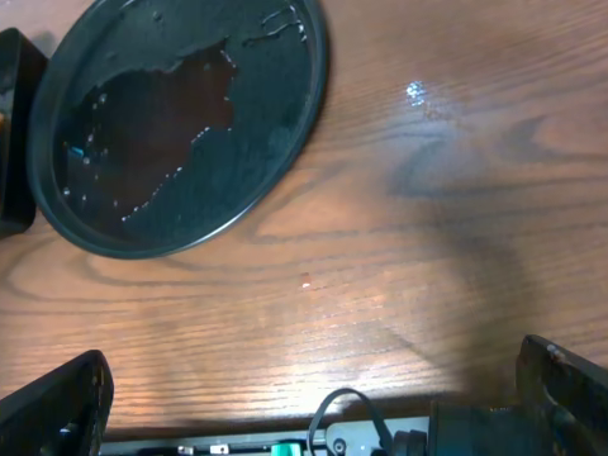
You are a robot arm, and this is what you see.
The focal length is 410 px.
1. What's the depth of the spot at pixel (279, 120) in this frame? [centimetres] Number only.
38.5
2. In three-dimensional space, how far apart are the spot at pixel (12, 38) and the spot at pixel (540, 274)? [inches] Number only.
24.8
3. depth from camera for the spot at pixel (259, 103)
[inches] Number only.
15.6
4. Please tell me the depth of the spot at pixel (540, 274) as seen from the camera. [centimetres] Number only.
28.8
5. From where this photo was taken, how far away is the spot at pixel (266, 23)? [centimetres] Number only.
41.9
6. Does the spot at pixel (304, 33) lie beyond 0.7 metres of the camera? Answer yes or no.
no
